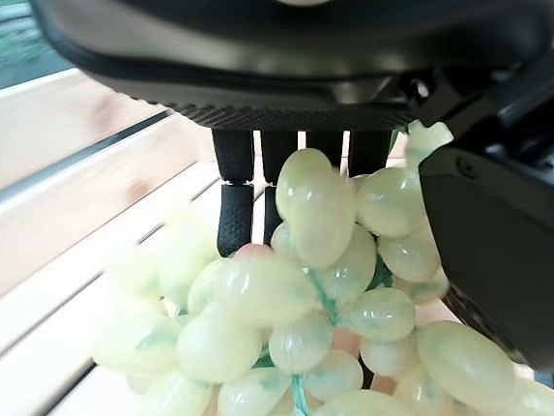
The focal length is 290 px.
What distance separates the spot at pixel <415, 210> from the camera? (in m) 0.08 m
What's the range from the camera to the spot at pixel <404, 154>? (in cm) 10 cm
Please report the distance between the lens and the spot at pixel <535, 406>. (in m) 0.07 m
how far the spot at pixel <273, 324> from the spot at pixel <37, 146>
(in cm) 28 cm
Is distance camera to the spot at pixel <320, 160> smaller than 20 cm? yes
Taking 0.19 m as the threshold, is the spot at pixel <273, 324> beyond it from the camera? no
